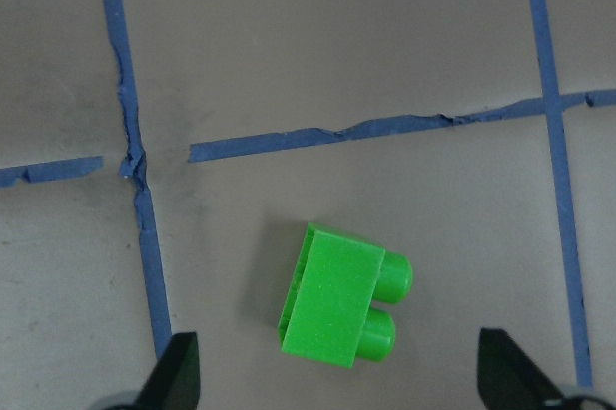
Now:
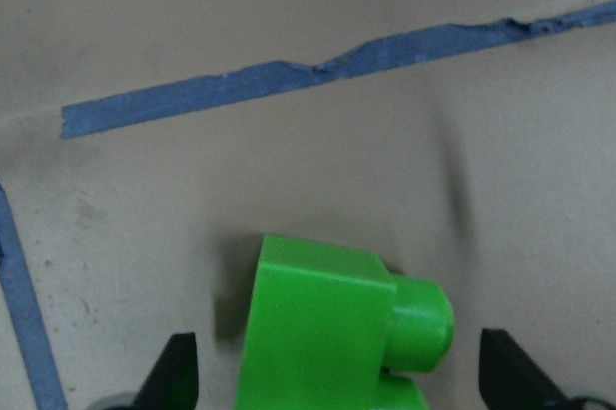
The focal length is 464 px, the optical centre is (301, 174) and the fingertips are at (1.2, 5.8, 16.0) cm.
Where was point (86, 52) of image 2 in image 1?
[208, 115]
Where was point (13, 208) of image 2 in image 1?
[154, 201]
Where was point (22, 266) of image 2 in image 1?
[154, 236]
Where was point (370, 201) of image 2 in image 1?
[362, 208]
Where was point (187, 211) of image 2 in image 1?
[256, 208]
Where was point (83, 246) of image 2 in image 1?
[193, 226]
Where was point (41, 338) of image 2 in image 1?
[160, 282]
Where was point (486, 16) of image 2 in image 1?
[429, 112]
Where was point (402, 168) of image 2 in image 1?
[381, 191]
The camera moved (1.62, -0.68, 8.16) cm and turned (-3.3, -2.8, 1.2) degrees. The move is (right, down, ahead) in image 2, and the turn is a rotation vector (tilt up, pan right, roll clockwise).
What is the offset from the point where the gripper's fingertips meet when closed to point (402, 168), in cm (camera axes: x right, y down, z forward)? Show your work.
In image 1: (381, 191)
Lens distortion: small
Corrected for the turn = (381, 191) rotated by (3.3, 2.8, -1.2) degrees = (405, 162)
Disparity in y = 162 - 168 = -6 px, too small to triangulate
Depth ~ 15.1 cm
Right of the camera = (x - centre x) * depth / focal length = (402 - 301) * 15.1 / 464 = 3.3 cm
Down from the camera = (y - centre y) * depth / focal length = (168 - 174) * 15.1 / 464 = -0.2 cm
From the fingertips = (right, down, depth) - fingertips = (3.3, -0.2, 15.1) - (1.2, 5.8, 16.0) = (2.1, -6.0, -0.9) cm
Would the fingertips close on that exact spot? no
